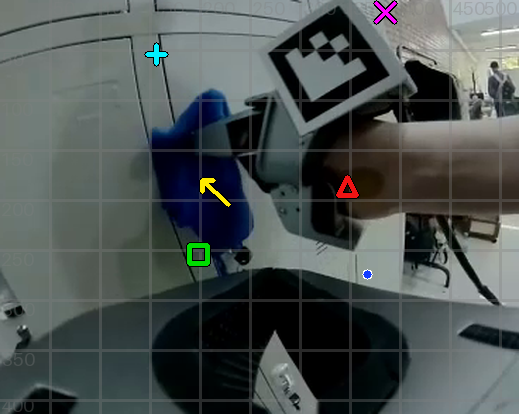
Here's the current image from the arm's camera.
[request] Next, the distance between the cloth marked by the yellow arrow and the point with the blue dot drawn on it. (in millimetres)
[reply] roughly 500 mm
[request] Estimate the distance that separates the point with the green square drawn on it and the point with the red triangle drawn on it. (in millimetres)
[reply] Around 203 mm, point to point.
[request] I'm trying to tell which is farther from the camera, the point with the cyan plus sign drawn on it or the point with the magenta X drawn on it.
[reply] That would be the point with the magenta X drawn on it.
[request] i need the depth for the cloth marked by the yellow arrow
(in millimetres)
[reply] Looks like 211 mm.
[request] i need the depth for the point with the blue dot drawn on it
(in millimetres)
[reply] That's 520 mm.
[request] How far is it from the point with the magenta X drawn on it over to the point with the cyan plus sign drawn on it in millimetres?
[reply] They're about 1777 mm apart.
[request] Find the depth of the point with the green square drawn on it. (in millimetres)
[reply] Depth: 268 mm.
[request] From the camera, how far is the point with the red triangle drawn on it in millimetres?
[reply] About 134 mm from the camera.
